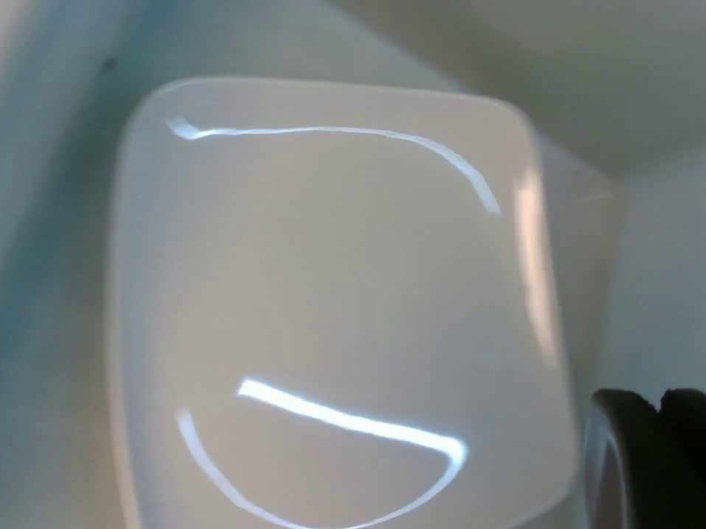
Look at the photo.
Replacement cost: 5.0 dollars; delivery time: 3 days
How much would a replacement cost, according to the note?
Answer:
5.0 dollars
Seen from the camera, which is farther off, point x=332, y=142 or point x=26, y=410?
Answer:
point x=332, y=142
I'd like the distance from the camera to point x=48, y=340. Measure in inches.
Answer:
10.7
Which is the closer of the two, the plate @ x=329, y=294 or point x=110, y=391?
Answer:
point x=110, y=391
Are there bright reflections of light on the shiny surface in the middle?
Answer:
Yes, bright streaks of light reflect off it.
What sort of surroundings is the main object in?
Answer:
Plain, pale surfaces, like the inside of a sink or bin.
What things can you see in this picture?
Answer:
A glossy pale dish-like object with rounded corners and a dark gripper part.
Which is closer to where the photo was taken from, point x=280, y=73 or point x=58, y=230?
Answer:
point x=58, y=230
